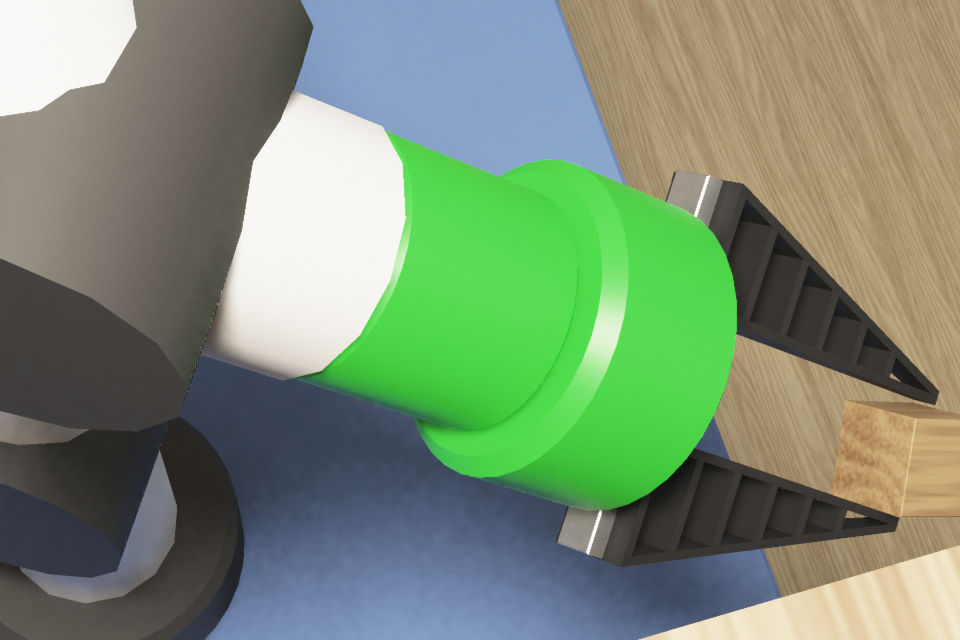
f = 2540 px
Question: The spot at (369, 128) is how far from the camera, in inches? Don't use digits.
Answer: Twenty-three inches

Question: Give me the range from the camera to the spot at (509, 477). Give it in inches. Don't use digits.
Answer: Twenty-five inches

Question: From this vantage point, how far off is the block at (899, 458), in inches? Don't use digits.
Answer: Twenty-eight inches

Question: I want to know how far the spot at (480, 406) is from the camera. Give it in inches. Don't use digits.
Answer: Twenty-four inches

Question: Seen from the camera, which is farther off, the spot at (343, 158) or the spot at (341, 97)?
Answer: The spot at (341, 97)

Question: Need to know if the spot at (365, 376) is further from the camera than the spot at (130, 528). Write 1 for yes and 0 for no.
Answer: 0

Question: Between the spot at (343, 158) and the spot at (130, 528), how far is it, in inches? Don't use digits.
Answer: Thirteen inches

